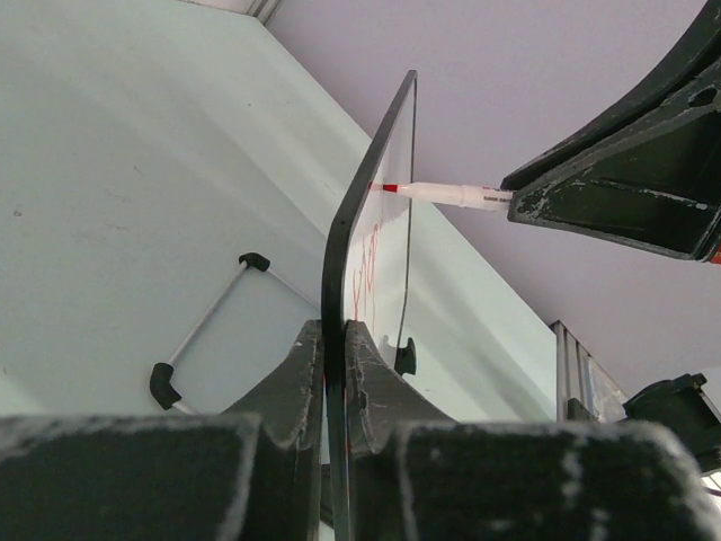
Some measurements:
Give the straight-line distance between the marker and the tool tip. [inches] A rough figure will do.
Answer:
About 4 inches
